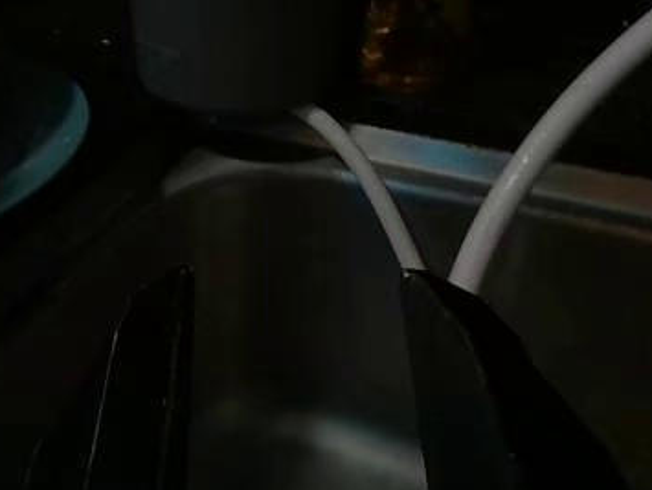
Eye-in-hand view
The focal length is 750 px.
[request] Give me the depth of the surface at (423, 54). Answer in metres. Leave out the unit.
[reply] 0.380
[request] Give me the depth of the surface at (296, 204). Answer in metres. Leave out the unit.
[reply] 0.370
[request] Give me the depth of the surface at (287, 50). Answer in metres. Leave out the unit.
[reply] 0.347
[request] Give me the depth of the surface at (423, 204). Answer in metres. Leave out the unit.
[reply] 0.354
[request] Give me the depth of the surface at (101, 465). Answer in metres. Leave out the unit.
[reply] 0.070
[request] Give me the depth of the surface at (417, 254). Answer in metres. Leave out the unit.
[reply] 0.328
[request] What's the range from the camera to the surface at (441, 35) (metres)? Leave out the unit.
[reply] 0.378
